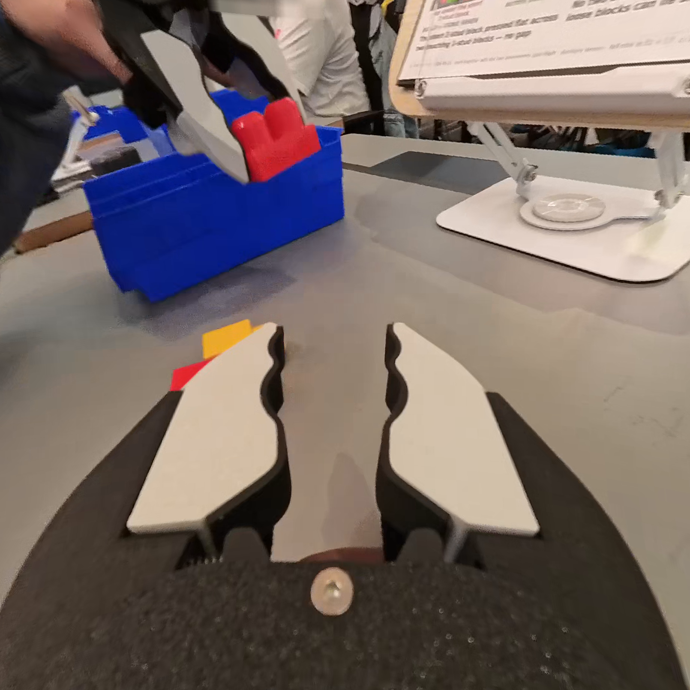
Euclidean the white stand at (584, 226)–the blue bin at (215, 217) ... 14.3 inches.
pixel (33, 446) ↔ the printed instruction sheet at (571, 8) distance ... 18.8 inches.
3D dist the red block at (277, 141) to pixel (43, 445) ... 11.1 inches.
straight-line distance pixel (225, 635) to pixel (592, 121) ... 12.3 inches.
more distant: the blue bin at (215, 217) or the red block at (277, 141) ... The blue bin.
